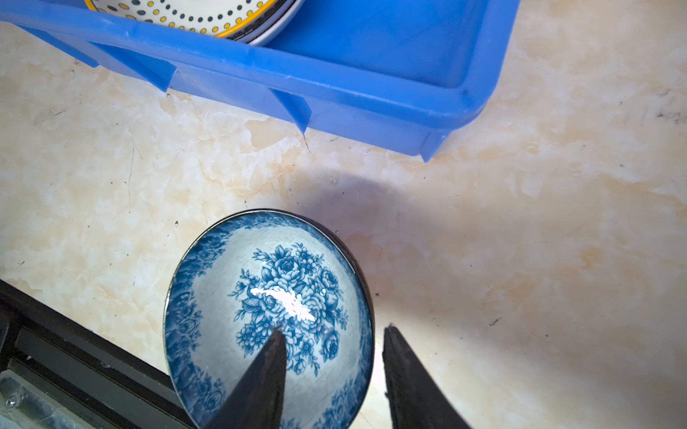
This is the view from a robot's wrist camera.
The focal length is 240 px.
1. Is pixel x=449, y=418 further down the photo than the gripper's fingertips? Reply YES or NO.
YES.
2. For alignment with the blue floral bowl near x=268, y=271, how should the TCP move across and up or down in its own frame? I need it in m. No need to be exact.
0.04m left, 0.03m down.
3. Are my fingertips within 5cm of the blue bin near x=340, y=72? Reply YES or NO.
NO.
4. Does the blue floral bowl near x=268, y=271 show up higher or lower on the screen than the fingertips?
Higher.
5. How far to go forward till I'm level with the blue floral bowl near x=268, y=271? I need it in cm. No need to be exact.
7cm.
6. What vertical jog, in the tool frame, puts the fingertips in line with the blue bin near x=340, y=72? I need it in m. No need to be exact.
0.09m up.
